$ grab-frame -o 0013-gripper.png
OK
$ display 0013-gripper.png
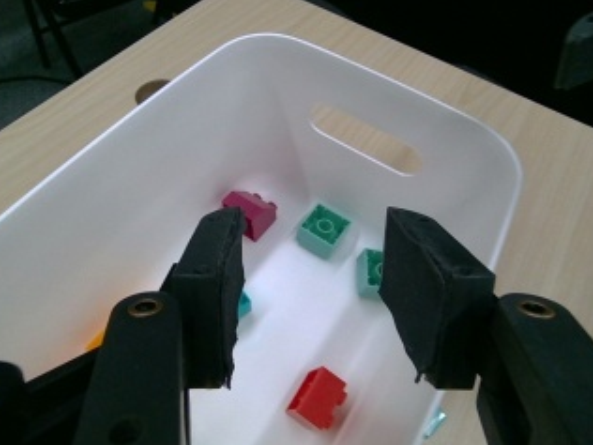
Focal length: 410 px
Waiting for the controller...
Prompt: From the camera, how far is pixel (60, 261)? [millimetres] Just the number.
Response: 208

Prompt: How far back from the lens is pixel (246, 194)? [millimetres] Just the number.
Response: 334

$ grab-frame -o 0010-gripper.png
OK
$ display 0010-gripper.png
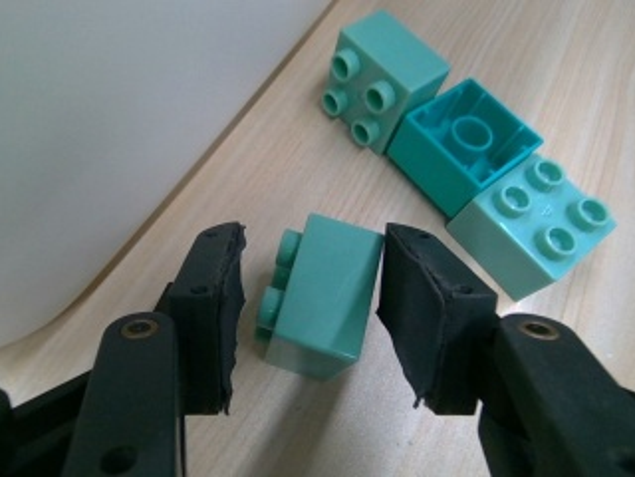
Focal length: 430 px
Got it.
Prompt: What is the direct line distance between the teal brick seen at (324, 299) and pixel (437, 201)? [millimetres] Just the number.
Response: 66

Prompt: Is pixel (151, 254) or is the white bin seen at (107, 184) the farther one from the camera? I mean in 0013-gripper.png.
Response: pixel (151, 254)

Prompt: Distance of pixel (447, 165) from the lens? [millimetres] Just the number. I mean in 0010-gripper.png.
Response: 133

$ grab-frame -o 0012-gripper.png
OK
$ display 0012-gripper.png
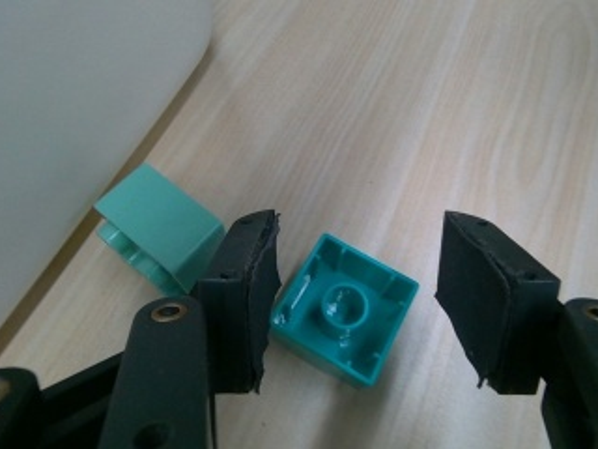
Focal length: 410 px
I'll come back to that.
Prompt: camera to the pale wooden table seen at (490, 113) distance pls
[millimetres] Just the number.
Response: 172

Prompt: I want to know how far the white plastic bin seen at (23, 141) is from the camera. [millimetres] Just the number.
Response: 101

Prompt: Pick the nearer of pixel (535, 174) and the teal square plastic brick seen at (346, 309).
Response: teal square plastic brick seen at (346, 309)

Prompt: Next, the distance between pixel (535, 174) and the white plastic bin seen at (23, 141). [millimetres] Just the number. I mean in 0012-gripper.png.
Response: 172

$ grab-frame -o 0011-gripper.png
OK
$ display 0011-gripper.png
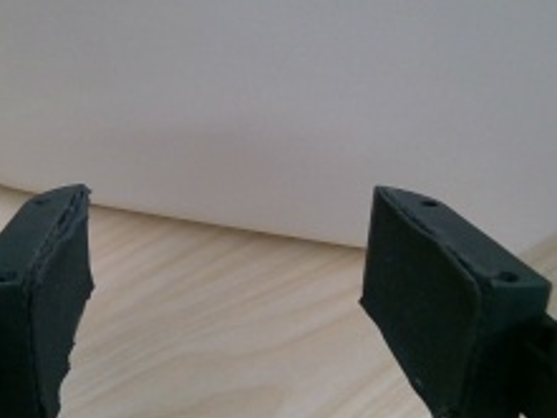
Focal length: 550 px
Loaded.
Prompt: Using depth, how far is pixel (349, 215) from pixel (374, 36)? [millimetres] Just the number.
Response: 84

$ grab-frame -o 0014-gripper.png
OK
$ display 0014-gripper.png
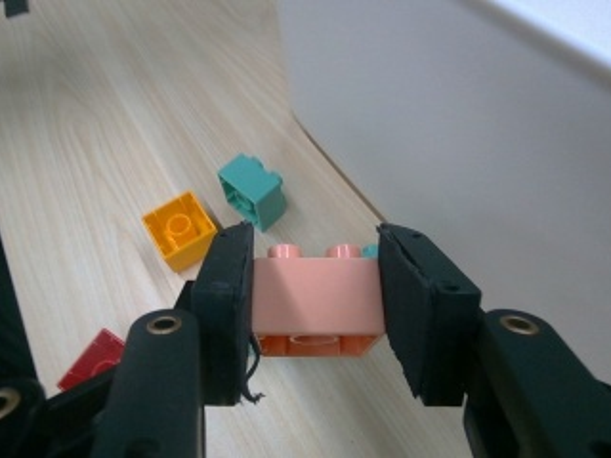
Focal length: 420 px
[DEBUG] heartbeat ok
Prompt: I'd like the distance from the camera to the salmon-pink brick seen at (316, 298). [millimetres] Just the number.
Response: 95

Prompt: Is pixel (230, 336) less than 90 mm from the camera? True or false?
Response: true

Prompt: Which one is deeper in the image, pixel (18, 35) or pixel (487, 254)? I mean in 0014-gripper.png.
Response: pixel (18, 35)

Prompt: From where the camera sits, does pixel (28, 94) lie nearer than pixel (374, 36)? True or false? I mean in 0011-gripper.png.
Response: false

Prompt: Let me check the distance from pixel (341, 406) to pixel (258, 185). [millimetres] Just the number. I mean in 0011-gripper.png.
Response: 83

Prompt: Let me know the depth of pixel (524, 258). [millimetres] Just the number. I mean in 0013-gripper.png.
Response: 354

